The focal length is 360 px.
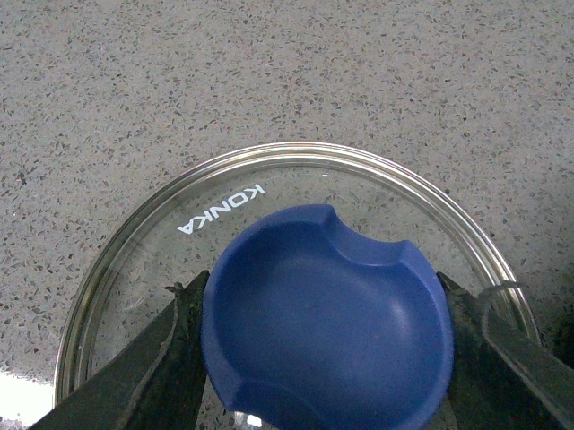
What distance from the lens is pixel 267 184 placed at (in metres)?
0.16

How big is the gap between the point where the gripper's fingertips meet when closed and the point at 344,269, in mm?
11

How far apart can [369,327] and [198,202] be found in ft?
0.30

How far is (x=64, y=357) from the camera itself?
0.13 m

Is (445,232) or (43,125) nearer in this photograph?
(445,232)

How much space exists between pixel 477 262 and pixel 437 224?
2.2cm

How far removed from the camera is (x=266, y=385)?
0.08m

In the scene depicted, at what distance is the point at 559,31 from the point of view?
0.638 ft

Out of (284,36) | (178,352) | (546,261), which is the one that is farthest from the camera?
(284,36)

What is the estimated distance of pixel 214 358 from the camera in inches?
3.10

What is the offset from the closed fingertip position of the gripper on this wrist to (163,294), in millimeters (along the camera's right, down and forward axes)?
(-58, 10, 38)

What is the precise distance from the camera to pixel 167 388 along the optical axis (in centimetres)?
6.7

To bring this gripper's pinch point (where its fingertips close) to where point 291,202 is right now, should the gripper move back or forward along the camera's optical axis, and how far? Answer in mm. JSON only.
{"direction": "forward", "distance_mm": 54}

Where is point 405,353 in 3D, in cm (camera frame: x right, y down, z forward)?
(2.8, 3.2, 8.5)

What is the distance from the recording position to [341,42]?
194 millimetres

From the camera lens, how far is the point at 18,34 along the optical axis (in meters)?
0.20

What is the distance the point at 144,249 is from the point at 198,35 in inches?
5.02

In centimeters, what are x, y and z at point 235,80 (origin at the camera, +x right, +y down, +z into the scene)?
(-2.6, -7.3, 18.5)

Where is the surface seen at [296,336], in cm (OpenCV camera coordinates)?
(0.2, 2.9, 9.0)

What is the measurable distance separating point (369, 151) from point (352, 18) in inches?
3.61

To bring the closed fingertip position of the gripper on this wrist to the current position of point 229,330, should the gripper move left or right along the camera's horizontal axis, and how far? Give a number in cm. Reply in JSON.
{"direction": "left", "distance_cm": 2.4}

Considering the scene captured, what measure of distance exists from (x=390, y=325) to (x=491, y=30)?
19.1 cm

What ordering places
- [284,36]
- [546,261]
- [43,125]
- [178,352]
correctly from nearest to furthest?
[178,352]
[546,261]
[43,125]
[284,36]

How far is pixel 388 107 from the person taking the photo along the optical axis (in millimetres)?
176

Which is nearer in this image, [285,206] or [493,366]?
[493,366]

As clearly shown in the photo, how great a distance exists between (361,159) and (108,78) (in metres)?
0.14

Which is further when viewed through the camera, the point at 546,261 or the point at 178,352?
the point at 546,261
